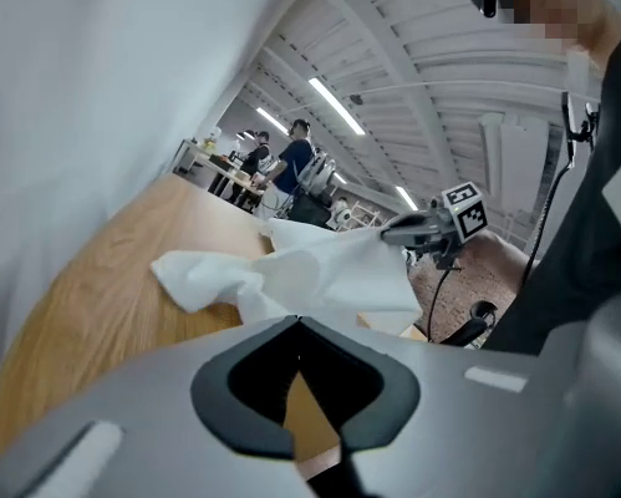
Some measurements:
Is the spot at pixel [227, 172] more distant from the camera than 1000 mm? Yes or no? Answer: Yes
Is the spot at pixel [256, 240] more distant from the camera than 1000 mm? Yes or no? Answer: No
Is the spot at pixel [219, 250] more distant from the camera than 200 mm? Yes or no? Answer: Yes
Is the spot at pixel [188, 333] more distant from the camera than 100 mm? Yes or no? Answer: Yes
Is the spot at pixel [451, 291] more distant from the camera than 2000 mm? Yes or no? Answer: Yes
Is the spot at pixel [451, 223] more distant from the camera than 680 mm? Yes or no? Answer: No
